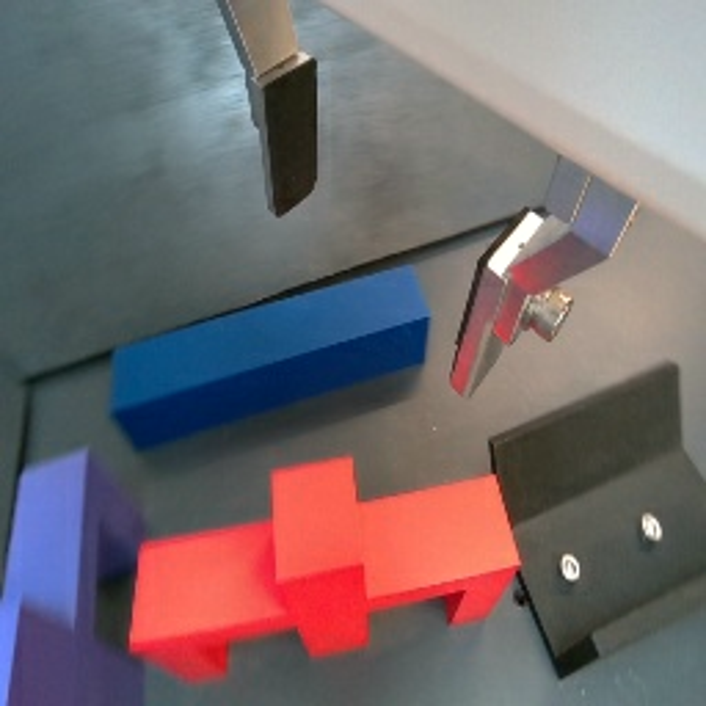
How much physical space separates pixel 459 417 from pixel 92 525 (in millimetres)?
210

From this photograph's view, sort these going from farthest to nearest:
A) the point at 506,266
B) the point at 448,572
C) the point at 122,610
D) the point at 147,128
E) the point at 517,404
the point at 147,128, the point at 517,404, the point at 122,610, the point at 448,572, the point at 506,266

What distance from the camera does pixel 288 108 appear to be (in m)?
0.156

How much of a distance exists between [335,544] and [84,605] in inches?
4.51

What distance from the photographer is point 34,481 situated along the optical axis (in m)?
0.199

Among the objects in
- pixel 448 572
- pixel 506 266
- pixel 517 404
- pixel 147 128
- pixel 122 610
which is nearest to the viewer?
pixel 506 266

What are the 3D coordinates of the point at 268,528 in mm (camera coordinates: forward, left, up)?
(184, 32, -55)

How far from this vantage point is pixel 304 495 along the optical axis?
0.507 feet

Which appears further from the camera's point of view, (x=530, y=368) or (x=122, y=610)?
(x=530, y=368)

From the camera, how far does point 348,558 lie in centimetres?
14.4

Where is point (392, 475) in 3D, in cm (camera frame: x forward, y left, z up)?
(26.4, -2.9, -5.5)

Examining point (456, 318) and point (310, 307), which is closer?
point (310, 307)

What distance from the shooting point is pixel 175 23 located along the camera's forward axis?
0.987ft

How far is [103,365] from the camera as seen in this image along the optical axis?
12.38 inches

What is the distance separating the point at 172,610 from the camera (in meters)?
0.170

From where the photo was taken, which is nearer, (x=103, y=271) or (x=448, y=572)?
(x=448, y=572)

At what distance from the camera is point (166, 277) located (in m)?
0.312

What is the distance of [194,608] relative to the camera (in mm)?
170

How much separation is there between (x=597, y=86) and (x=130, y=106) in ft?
1.060

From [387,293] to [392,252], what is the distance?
0.065 meters

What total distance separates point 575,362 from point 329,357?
0.170m

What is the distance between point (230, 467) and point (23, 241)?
0.189m

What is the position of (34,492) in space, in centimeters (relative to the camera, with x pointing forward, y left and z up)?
(19.7, 14.3, -4.7)
